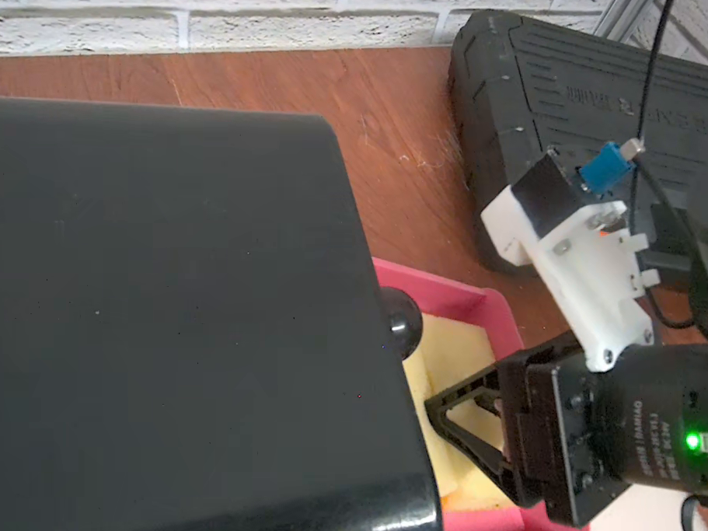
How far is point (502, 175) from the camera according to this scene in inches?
17.15

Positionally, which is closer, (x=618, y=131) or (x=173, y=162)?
(x=173, y=162)

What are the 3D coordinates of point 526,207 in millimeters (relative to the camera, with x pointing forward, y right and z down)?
(268, 85, -25)

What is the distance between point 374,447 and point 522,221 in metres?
0.160

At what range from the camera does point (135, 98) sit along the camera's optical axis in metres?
0.469

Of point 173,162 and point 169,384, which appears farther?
point 173,162

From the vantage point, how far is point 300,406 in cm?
14.9

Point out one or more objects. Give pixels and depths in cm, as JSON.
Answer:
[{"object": "black cabinet", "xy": [11, 334], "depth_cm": 13.9}, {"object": "tool case", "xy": [615, 92], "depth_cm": 52.7}, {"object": "motor", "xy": [671, 439], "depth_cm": 20.7}]

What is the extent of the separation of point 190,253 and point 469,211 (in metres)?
0.368

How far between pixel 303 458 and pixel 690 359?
0.169m

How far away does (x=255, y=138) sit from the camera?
0.679 feet

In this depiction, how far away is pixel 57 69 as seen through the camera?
468 mm

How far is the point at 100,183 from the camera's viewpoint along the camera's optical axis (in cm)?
17.7

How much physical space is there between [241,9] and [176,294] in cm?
46.6

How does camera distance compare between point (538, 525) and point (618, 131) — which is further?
point (618, 131)

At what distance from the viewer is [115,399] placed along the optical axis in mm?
136

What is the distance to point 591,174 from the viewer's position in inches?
10.06

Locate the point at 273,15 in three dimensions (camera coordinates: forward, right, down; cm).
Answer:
(57.2, -8.5, -23.7)
